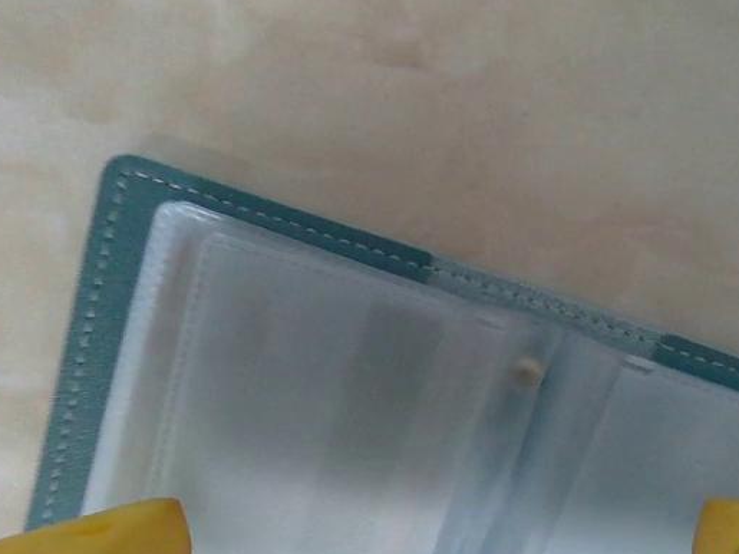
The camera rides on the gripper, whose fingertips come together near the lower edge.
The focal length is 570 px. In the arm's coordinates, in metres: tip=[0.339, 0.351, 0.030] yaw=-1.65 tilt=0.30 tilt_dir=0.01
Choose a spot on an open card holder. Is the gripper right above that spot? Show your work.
Open card holder: pixel (109, 251)
Spot straight below the gripper: (444, 481)
Error right in the picture ~ -0.060 m
Error up in the picture ~ 0.045 m
Picture right, in the arm's axes = (cos(yaw), sin(yaw)) = (cos(-1.65), sin(-1.65)) = (-0.079, -0.997)
Picture up, in the arm's axes = (-sin(yaw), cos(yaw)) = (0.997, -0.079)
Move = error right * picture right + error up * picture up = -0.060 * (-0.079, -0.997) + 0.045 * (0.997, -0.079) = (0.050, 0.056) m
New position = tip + move = (0.339, 0.351) + (0.050, 0.056) = (0.389, 0.407) m
Length of the move = sqrt(0.050**2 + 0.056**2) = 0.075 m
Lined up (within 0.02 m)? 0.075 >= 0.02, so no
